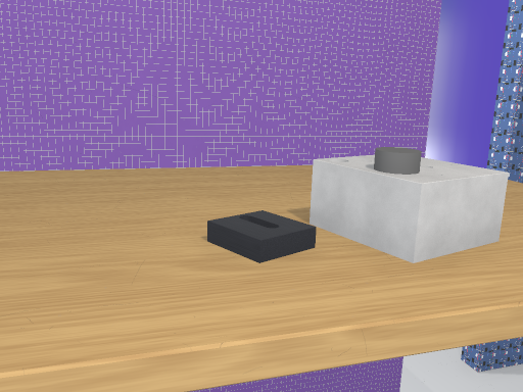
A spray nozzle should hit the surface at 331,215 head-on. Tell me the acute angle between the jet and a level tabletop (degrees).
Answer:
0 degrees
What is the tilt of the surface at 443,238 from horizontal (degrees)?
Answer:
90 degrees
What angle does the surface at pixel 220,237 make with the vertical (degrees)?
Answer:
0 degrees
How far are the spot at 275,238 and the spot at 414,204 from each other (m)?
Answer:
0.128 metres
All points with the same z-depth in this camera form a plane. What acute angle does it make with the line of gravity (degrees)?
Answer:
13 degrees
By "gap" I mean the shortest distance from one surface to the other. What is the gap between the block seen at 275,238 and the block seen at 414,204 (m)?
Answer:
0.051 metres
